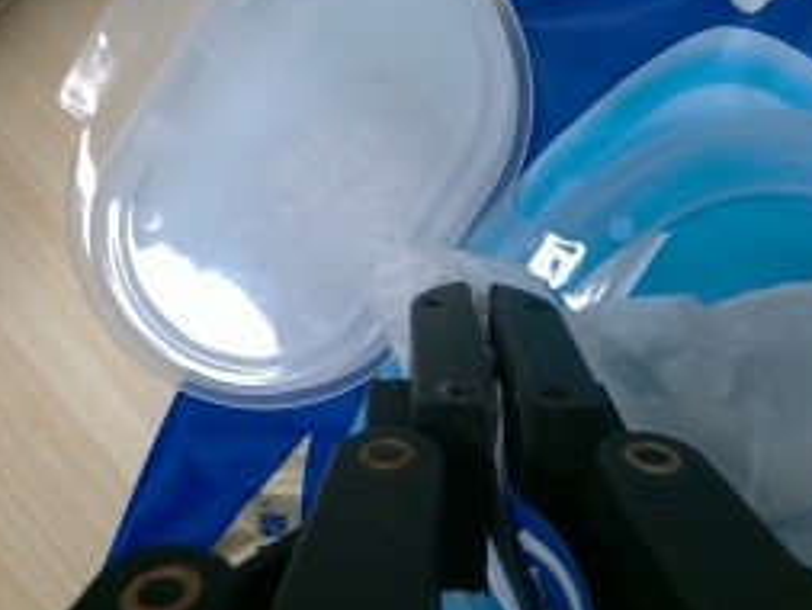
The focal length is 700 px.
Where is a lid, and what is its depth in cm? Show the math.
Position in the image: (309, 123)
Opposite edges: (129, 33), (426, 240)
Apparent size = √((426 - 129)² + (240 - 33)²) = 362 px
Physical size ≈ 6.1 cm
Depth = focal length × physical size / apparent size = 700 × 6.1 / 362 = 11.8 cm
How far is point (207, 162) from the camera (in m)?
0.118
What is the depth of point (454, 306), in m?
0.094
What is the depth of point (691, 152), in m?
0.112
